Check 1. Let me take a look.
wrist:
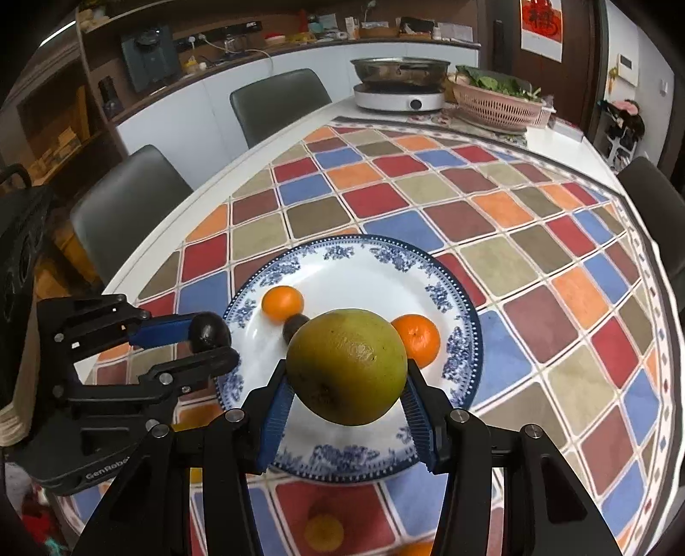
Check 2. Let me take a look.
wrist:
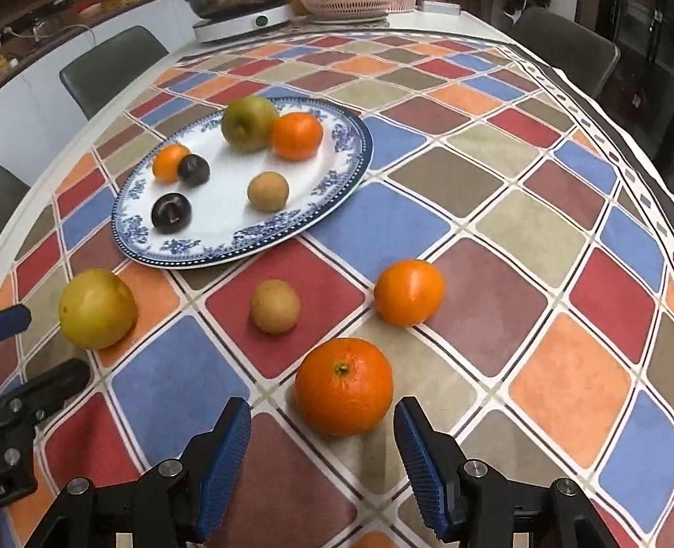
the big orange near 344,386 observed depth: 115 mm.
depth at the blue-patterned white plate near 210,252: 185 mm.
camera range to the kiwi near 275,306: 150 mm.
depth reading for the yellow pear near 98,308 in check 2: 141 mm.
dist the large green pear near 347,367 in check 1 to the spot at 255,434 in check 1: 39 mm.
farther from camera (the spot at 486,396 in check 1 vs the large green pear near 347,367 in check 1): The spot at 486,396 in check 1.
